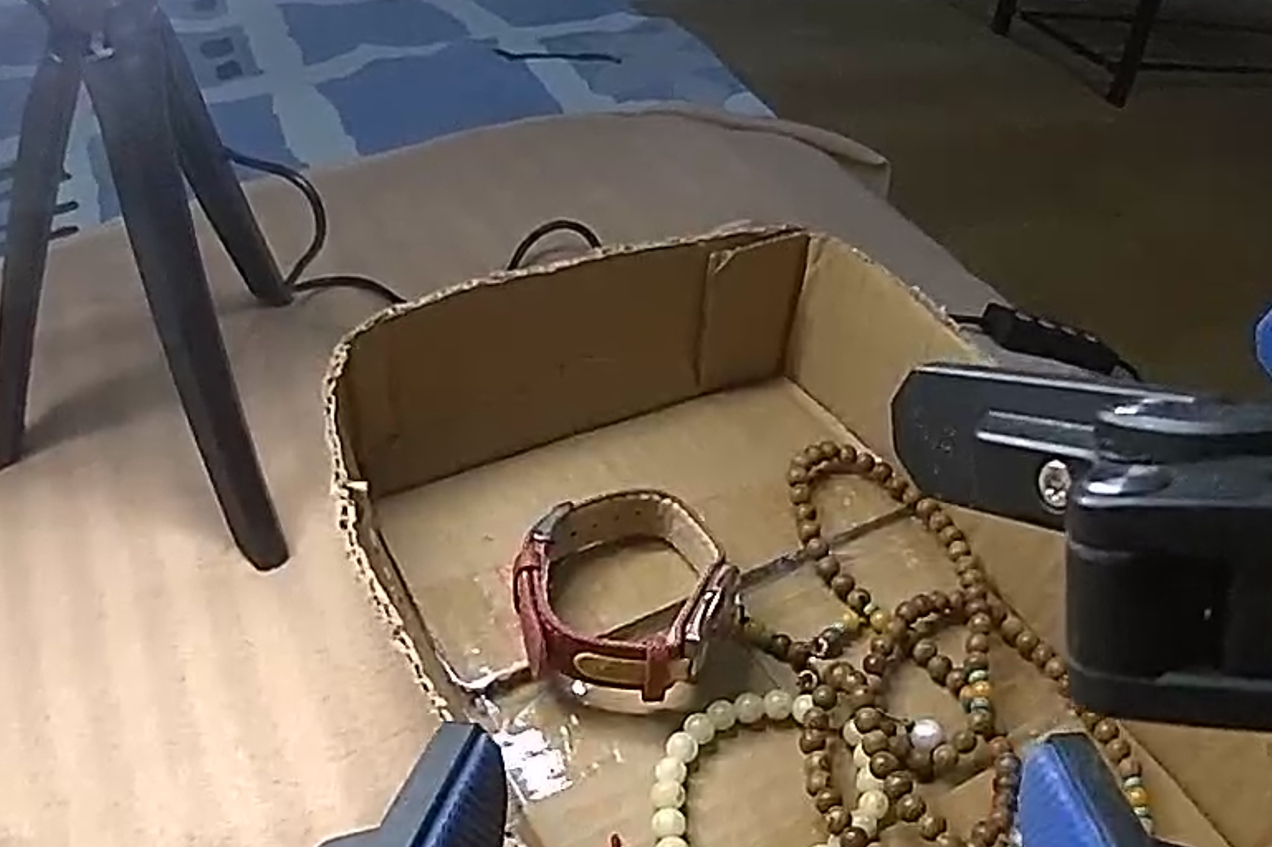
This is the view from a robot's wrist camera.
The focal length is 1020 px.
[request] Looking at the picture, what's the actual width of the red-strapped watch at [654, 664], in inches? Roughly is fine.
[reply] Looks like 2 in.
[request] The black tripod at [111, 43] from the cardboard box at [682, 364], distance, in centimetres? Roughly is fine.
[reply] Around 21 cm, point to point.
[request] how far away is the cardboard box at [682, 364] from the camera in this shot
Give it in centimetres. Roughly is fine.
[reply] 34 cm.
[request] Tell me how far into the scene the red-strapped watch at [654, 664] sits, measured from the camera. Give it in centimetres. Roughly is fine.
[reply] Depth: 25 cm.
